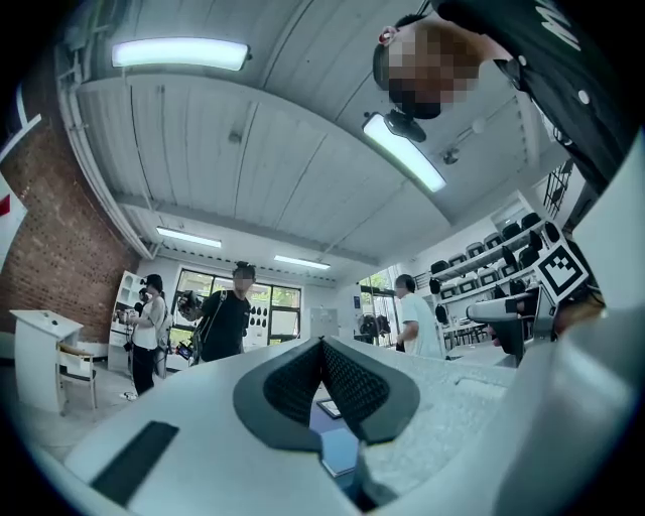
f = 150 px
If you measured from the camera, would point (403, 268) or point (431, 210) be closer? point (431, 210)
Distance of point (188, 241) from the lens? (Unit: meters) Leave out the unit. 2.84
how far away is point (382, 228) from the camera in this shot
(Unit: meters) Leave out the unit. 2.74
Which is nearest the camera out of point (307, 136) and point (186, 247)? point (307, 136)
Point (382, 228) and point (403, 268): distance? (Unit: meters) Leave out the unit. 5.58
